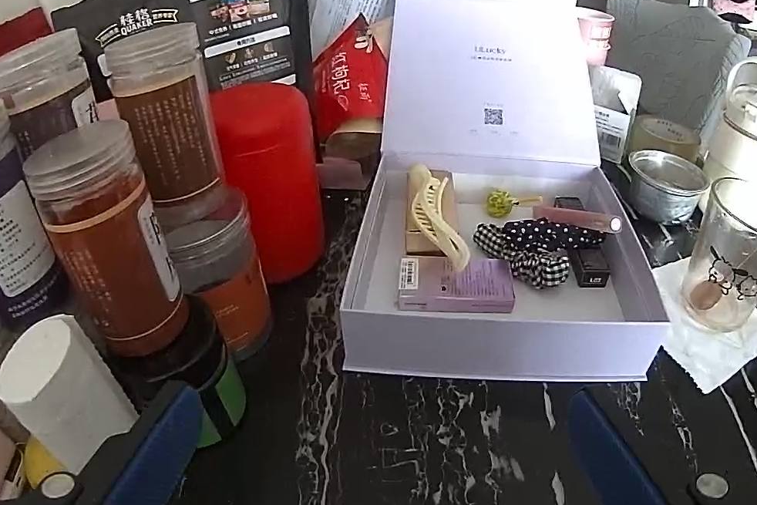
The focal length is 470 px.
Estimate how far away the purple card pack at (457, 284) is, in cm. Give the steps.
Actual size ≈ 9.0 cm
Opposite edges: (400, 283), (514, 286)
Apparent size = √((514 − 400)² + (286 − 283)²) = 114 px
Distance from the camera = focal length × actual size / apparent size = 470 × 9.0 / 114 = 37.1 cm
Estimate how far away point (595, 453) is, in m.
0.093
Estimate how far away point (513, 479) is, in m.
0.254
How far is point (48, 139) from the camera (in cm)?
20.1
